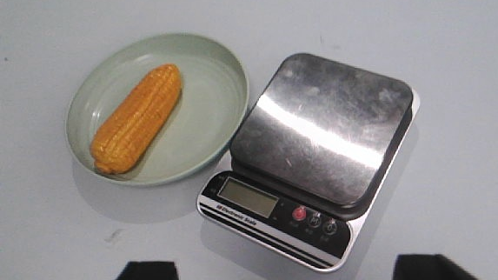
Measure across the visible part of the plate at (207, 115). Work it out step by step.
Physical span: about 19.5 cm
Edge pixels: (79, 163), (236, 58)
Apparent span = sqrt((236 - 79)^2 + (163 - 58)^2) = 189 px
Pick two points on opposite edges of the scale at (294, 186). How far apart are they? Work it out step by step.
Physical span: about 13.9 cm
Edge pixels: (244, 121), (379, 186)
Apparent span = sqrt((379 - 244)^2 + (186 - 121)^2) = 150 px
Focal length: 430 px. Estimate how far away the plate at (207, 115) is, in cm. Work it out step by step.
Depth = focal length * physical span / apparent span = 430 * 19.5 / 189 = 44.4 cm
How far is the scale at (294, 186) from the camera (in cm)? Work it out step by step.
Depth = focal length * physical span / apparent span = 430 * 13.9 / 150 = 39.8 cm
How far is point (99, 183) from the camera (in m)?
0.441
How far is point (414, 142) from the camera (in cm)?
41.5
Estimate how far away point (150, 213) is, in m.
0.415
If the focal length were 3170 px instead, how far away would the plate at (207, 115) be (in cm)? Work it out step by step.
Depth = focal length * physical span / apparent span = 3170 * 19.5 / 189 = 327.1 cm
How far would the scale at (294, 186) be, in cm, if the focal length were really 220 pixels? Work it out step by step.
Depth = focal length * physical span / apparent span = 220 * 13.9 / 150 = 20.4 cm
